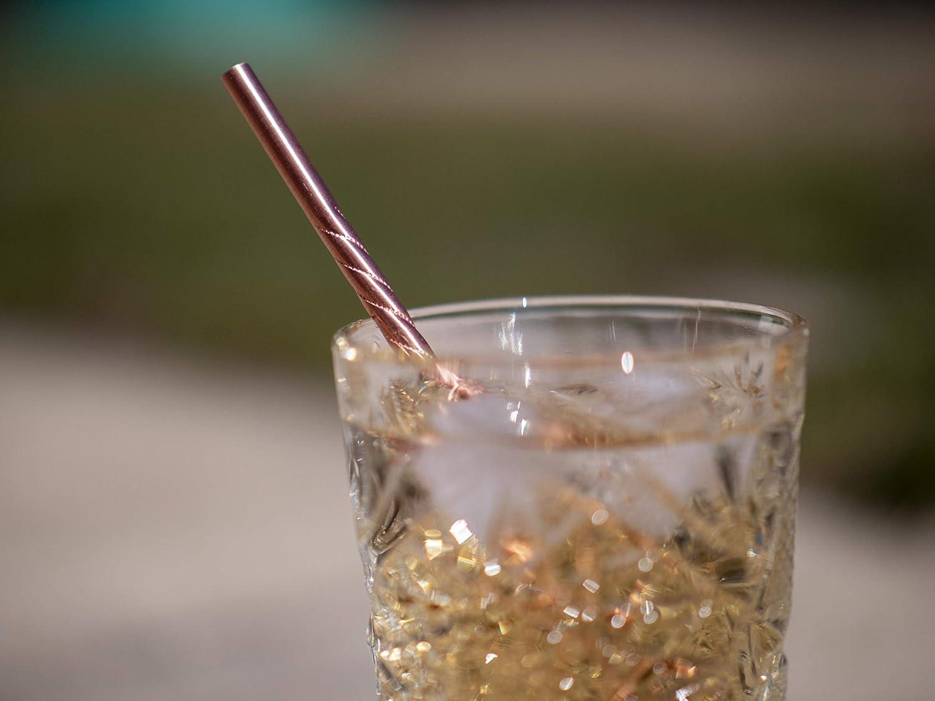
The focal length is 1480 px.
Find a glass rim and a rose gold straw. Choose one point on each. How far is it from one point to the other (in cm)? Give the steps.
Glass rim: pixel (598, 302), depth ≈ 27.7 cm
Rose gold straw: pixel (330, 218), depth ≈ 26.8 cm
Difference in the image plane ≈ 5.1 cm
Depth difference = 27.7 - 26.8 = 0.9 cm
Straight-line distance = √(difference in the image plane² + depth difference²) = √(5.1² + 0.9²) = 5.2 cm
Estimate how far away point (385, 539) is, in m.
0.247
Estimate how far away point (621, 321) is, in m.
0.276
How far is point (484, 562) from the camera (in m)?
0.236
